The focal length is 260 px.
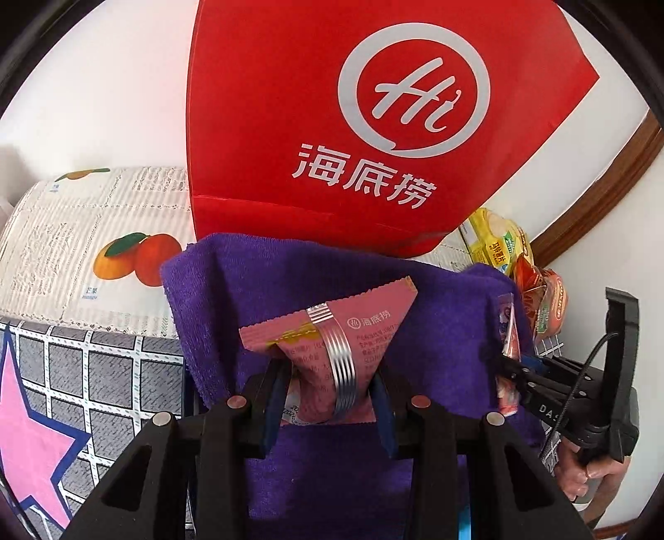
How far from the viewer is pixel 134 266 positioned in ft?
0.519

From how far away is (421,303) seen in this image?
0.220 metres

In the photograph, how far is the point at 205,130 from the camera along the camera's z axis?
10.6cm

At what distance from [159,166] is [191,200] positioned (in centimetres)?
12.9

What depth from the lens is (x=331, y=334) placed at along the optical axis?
10.2cm

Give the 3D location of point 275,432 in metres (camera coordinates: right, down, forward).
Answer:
(-0.018, 0.050, 0.077)

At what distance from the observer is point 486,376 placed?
0.724ft

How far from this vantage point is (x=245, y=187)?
0.488ft

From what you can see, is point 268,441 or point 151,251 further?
point 151,251

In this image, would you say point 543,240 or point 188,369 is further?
point 543,240

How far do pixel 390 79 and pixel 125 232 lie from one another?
0.226 m

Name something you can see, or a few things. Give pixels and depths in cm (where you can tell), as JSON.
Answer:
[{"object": "pink triangular snack packet", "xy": [332, 332], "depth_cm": 10.2}, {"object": "red paper bag", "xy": [332, 104], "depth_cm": 10.3}, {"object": "fruit-print cloth", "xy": [83, 233]}, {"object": "pink star", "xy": [24, 443]}, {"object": "purple towel", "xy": [257, 291], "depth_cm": 16.7}]

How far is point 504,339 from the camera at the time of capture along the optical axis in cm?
22.1

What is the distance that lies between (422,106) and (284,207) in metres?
0.111

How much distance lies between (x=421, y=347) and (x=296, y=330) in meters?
0.145

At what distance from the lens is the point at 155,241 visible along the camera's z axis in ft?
0.574

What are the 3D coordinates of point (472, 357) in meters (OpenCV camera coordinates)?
(0.150, 0.071, 0.225)

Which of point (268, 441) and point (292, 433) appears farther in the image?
point (292, 433)
